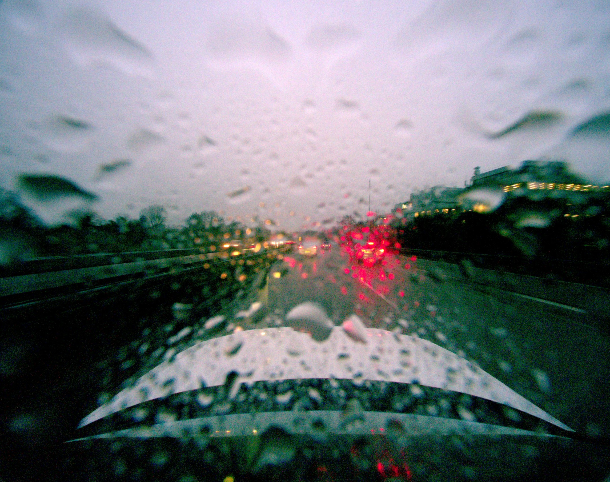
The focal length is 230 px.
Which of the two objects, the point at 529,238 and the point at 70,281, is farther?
the point at 529,238

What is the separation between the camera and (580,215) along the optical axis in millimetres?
12415

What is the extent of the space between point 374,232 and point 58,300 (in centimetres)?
1346

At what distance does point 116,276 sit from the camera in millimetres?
4865

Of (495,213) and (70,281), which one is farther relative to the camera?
(495,213)

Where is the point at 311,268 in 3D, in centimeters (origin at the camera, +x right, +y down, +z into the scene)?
(17, 259, 2047)

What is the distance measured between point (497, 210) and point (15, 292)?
2568 centimetres

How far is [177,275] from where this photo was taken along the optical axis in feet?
18.2

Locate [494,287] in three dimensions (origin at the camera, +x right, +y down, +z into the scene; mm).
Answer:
(5846, 1473, 7192)

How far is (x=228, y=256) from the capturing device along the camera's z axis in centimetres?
1034

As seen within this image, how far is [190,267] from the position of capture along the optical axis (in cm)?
674

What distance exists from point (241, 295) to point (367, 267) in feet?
31.0

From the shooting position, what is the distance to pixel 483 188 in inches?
2386

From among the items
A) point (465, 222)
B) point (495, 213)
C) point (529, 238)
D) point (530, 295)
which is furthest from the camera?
point (465, 222)

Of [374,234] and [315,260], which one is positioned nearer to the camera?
[374,234]

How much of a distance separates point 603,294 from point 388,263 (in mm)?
8435

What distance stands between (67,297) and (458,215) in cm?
2532

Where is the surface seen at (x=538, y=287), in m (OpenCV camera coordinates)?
(7.11, 1.48, 7.08)

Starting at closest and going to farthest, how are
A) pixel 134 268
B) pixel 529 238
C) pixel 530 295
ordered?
pixel 134 268, pixel 530 295, pixel 529 238

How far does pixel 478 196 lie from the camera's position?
19.6 m

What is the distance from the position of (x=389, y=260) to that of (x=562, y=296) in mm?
8221

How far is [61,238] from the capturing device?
1138 inches

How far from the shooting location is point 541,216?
14.0 m
